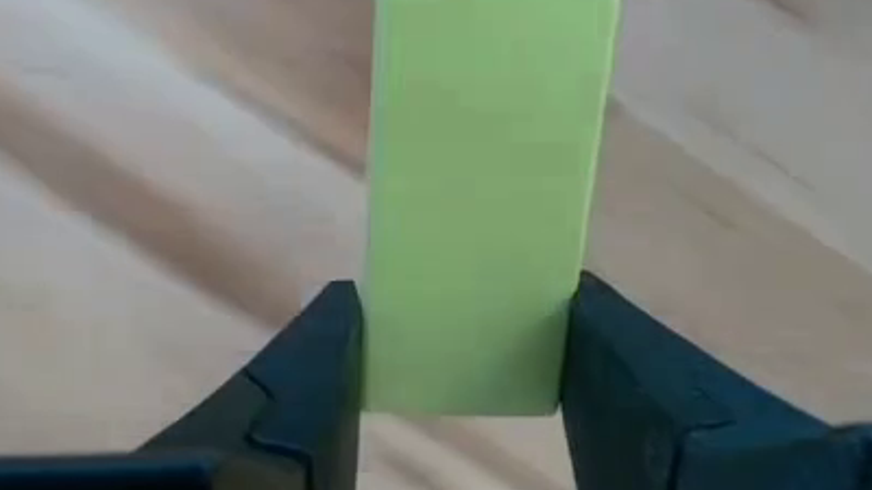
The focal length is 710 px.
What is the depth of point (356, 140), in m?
0.152
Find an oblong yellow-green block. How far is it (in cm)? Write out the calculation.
Position in the image: (493, 42)
Opposite edges: (371, 189), (589, 200)
Span in the image = sqrt((589 - 371)**2 + (200 - 189)**2) = 218 px
Physical span ~ 2.8 cm
Depth = focal length * physical span / span in the image = 710 * 2.8 / 218 = 9.1 cm
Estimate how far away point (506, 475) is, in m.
0.167
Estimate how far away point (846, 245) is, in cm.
14.6
